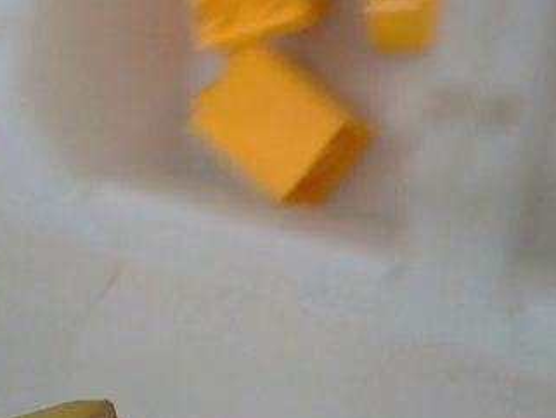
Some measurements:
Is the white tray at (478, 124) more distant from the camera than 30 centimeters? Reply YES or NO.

NO.

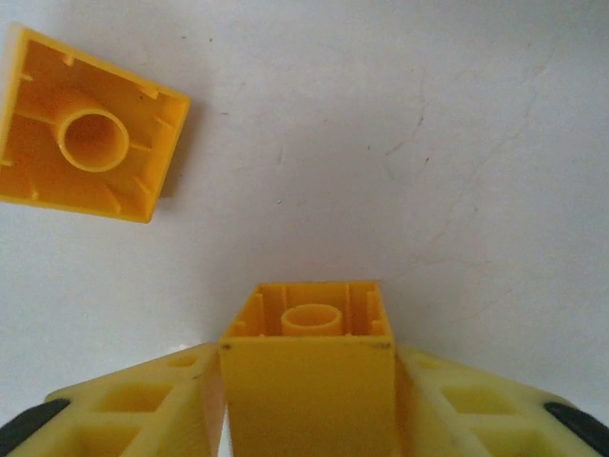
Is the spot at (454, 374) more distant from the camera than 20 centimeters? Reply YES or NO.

NO.

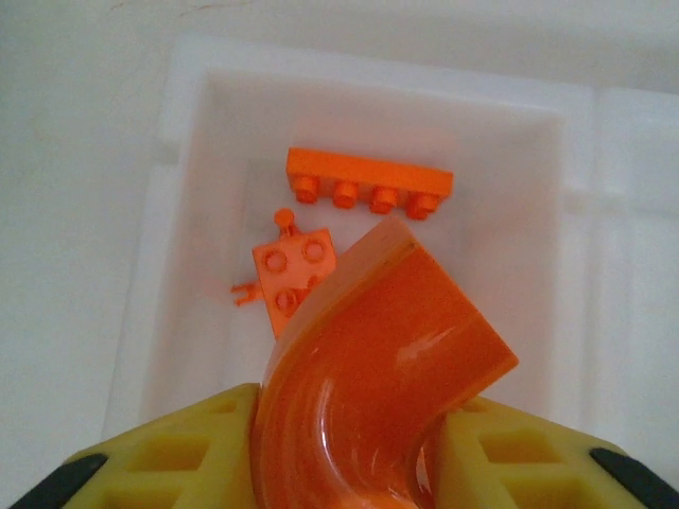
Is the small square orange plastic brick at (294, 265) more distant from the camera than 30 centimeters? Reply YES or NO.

NO.

